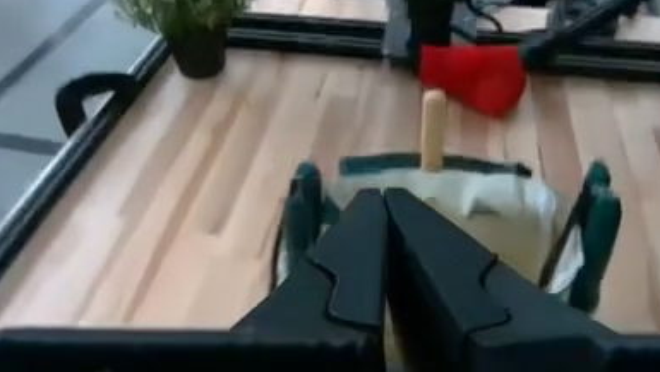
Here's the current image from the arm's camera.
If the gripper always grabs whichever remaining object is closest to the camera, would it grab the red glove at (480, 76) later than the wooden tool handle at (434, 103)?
yes
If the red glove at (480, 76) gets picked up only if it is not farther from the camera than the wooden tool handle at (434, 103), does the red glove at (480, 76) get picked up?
no
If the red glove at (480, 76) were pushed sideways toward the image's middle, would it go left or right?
left
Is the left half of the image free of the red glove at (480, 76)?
yes
